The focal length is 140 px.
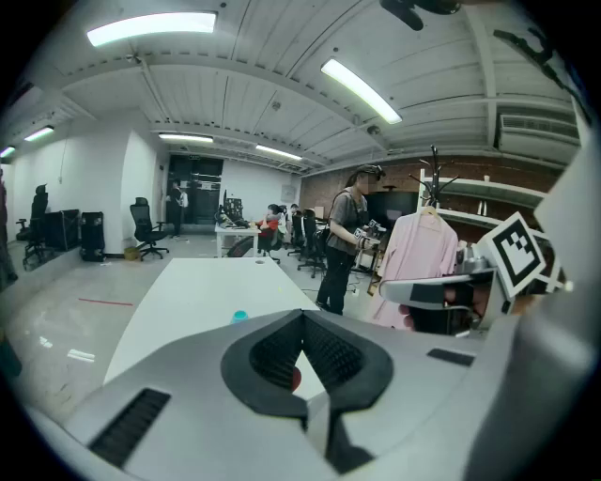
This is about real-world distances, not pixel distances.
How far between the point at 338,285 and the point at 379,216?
67.88 inches

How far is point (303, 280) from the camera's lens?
225.3 cm

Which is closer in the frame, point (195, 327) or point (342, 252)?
point (195, 327)

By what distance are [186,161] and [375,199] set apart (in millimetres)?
5137

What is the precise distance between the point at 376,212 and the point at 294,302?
2458mm

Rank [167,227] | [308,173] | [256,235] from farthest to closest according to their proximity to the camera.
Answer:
[308,173]
[167,227]
[256,235]

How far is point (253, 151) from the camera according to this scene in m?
3.42

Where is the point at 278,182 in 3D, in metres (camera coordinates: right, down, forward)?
(-0.692, -2.021, 4.632)

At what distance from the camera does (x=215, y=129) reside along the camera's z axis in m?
2.41

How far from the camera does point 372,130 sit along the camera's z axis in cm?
176.6

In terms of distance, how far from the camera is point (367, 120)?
1.92 metres

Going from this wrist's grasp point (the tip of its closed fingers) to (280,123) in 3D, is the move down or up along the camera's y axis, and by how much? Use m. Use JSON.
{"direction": "up", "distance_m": 2.417}

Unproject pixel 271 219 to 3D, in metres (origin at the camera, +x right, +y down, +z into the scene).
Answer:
(-0.440, -0.366, 2.294)

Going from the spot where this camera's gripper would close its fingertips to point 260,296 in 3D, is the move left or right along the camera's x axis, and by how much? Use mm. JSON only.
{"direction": "left", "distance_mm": 156}

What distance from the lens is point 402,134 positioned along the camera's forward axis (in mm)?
1926

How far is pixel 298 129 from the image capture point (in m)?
2.50

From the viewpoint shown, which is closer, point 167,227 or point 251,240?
point 251,240

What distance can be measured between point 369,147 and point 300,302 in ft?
11.54

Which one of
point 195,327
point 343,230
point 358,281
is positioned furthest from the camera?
point 358,281

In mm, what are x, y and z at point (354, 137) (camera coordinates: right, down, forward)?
(1146, -2138, 2420)

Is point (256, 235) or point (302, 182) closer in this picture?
point (256, 235)

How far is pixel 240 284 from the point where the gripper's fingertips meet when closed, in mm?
558

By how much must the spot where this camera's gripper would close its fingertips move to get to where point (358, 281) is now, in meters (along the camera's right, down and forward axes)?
(1.080, 0.675, 2.319)

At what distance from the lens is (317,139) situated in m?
2.81

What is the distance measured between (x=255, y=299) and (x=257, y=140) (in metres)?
3.66

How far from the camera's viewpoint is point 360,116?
188.8 centimetres

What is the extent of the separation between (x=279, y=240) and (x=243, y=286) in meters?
1.86
